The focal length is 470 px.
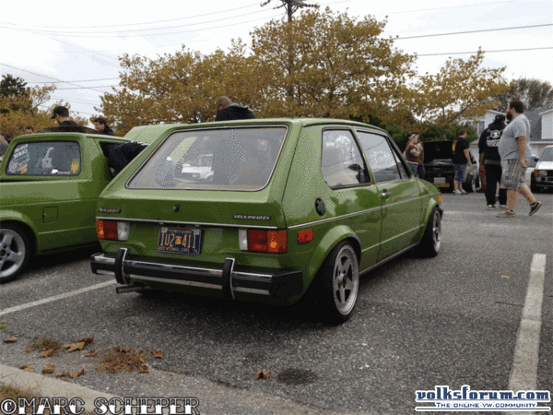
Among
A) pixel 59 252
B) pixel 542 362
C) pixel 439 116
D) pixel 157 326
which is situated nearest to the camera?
pixel 542 362

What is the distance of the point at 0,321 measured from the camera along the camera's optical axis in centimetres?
380

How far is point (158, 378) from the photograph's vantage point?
110 inches

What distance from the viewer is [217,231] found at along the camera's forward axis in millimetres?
3207

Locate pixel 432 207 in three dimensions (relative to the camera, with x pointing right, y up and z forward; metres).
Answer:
(1.86, -0.01, 5.65)

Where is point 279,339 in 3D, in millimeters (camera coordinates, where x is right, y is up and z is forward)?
(23, -930, 3338)

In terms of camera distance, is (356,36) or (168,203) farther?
(356,36)

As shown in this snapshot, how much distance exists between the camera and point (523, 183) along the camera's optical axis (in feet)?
28.4

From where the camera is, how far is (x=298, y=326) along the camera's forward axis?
3.58 meters

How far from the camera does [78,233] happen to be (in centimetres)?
553

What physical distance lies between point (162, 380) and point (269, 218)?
115 centimetres

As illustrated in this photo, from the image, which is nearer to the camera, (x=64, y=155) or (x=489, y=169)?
(x=64, y=155)

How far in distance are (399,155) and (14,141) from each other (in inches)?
190

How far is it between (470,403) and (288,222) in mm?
1432

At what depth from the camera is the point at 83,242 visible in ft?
18.4

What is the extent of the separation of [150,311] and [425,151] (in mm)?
14279

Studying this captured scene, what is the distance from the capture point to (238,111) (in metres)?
7.00

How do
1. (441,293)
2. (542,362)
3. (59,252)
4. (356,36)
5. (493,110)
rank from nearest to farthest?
(542,362) < (441,293) < (59,252) < (356,36) < (493,110)

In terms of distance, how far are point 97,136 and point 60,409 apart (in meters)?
4.17

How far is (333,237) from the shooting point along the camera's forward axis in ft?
11.2

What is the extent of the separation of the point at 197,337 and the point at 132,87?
3474 centimetres

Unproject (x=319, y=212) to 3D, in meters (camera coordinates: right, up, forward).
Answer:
(0.30, -0.04, 3.31)

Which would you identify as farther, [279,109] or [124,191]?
[279,109]
